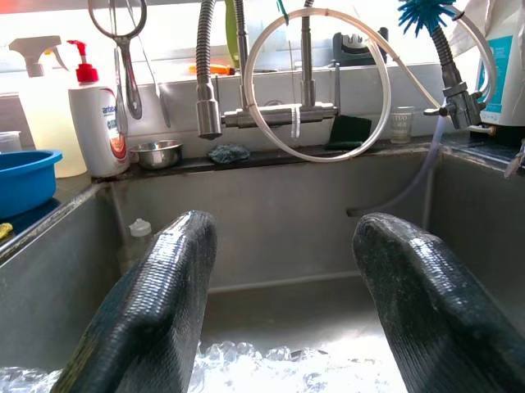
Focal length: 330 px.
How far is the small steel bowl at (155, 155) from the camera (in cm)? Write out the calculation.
Real span ≈ 6.6 cm
Endpoints: (138, 158), (180, 151)
Span in pixels = √((180 − 138)² + (158 − 151)²) = 43 px
Distance = focal length × real span ÷ span in pixels = 330 × 6.6 ÷ 43 = 50.7 cm
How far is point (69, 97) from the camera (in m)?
0.47
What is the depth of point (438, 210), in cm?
53.8
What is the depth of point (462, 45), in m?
0.53
